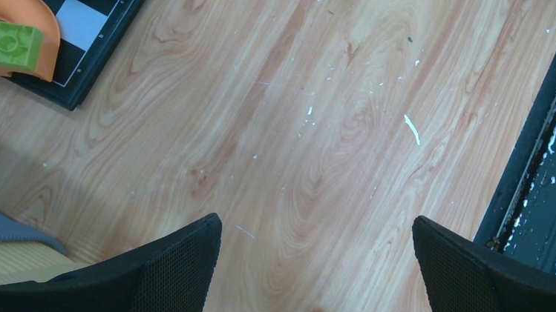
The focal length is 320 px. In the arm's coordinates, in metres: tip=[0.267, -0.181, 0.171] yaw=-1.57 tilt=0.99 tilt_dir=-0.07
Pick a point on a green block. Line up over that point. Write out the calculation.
Green block: at (19, 38)
Where the gripper would land: (299, 217)
Gap right in the picture ≈ -0.218 m
Gap up in the picture ≈ 0.132 m
Picture right, in the arm's axes = (cos(yaw), sin(yaw)) = (cos(-1.57), sin(-1.57)) = (0.001, -1.000)
Picture up, in the arm's axes = (-sin(yaw), cos(yaw)) = (1.000, 0.001)
Move = gap right × picture right + gap up × picture up = -0.218 × (0.001, -1.000) + 0.132 × (1.000, 0.001) = (0.132, 0.218) m
Goal = tip + move = (0.267, -0.181) + (0.132, 0.218) = (0.399, 0.037) m
Length of the move = √(0.132² + 0.218²) = 0.255 m
Already lined up (within 0.02 m)? 0.255 ≥ 0.02, so no
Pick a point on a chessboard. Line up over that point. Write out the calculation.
Chessboard: at (94, 19)
Where the gripper would land: (299, 217)
Gap right in the picture ≈ -0.184 m
Gap up in the picture ≈ 0.168 m
Picture right, in the arm's axes = (cos(yaw), sin(yaw)) = (cos(-1.57), sin(-1.57)) = (0.001, -1.000)
Picture up, in the arm's axes = (-sin(yaw), cos(yaw)) = (1.000, 0.001)
Move = gap right × picture right + gap up × picture up = -0.184 × (0.001, -1.000) + 0.168 × (1.000, 0.001) = (0.168, 0.184) m
Goal = tip + move = (0.267, -0.181) + (0.168, 0.184) = (0.435, 0.003) m
Length of the move = √(0.168² + 0.184²) = 0.249 m
Already lined up (within 0.02 m)? 0.249 ≥ 0.02, so no
